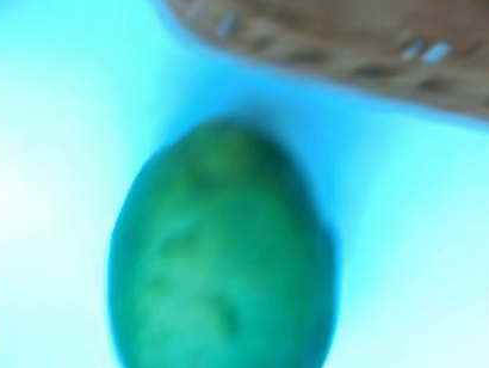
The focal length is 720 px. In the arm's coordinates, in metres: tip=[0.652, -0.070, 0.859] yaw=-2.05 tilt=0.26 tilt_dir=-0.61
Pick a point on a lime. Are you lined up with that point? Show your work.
Lime: pixel (218, 259)
Where the gripper would land: (230, 158)
Gap right in the picture ≈ -0.003 m
Gap up in the picture ≈ -0.022 m
Picture right, in the arm's axes = (cos(yaw), sin(yaw)) = (cos(-2.05), sin(-2.05)) = (-0.461, -0.887)
Picture up, in the arm's axes = (-sin(yaw), cos(yaw)) = (0.887, -0.461)
Move = gap right × picture right + gap up × picture up = -0.003 × (-0.461, -0.887) + (-0.022) × (0.887, -0.461) = (-0.018, 0.013) m
New position = tip + move = (0.652, -0.070) + (-0.018, 0.013) = (0.634, -0.057) m
Length of the move = √((-0.018)² + 0.013²) = 0.022 m
Lined up (within 0.02 m)? 0.022 ≥ 0.02, so no
